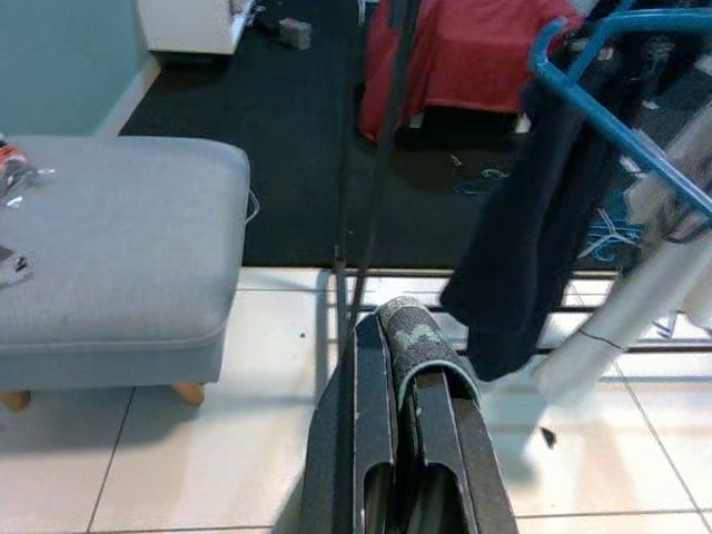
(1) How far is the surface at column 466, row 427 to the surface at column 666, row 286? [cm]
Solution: 72.3 cm
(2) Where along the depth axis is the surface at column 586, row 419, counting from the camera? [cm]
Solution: 100.5 cm
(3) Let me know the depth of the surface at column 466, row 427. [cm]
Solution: 7.1 cm
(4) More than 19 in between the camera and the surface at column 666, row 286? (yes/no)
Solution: yes
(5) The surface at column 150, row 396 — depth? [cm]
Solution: 93.1 cm
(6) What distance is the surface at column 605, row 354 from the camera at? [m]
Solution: 0.754 m
